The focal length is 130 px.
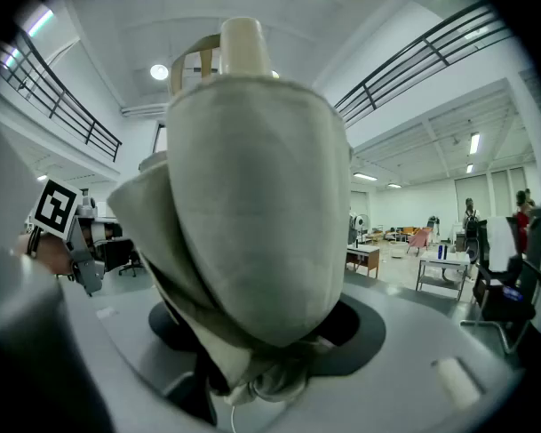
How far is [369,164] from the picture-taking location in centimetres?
320.9

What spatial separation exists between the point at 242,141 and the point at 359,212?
607.6cm

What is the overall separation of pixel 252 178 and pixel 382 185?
6535 millimetres

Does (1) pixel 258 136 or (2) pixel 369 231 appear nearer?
(1) pixel 258 136

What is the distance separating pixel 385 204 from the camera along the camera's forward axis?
469.7cm

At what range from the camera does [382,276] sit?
222.6cm

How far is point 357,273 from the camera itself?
2174 millimetres

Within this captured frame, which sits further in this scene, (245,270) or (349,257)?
(349,257)

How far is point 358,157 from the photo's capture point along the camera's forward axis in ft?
9.674

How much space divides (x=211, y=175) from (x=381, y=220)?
6749 millimetres

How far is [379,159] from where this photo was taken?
9.186 feet

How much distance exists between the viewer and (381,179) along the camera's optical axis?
3.939 meters

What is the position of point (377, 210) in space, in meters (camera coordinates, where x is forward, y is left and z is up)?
(4.831, -4.535, 0.239)

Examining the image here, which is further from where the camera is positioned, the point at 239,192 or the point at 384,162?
the point at 384,162

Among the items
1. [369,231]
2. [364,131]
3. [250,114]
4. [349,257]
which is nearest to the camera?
[250,114]

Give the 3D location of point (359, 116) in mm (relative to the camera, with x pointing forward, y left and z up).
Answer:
(1971, -1748, 1940)

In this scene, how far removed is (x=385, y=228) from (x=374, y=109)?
4.970 m

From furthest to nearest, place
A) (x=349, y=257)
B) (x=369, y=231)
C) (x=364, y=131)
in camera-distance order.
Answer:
(x=369, y=231), (x=349, y=257), (x=364, y=131)

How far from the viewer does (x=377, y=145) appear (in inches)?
86.63

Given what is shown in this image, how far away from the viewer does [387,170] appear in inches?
131.73

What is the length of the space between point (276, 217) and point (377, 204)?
6580 mm

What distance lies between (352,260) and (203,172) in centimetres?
308.8

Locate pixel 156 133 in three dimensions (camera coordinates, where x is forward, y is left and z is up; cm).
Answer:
(327.9, 388.2, 282.3)
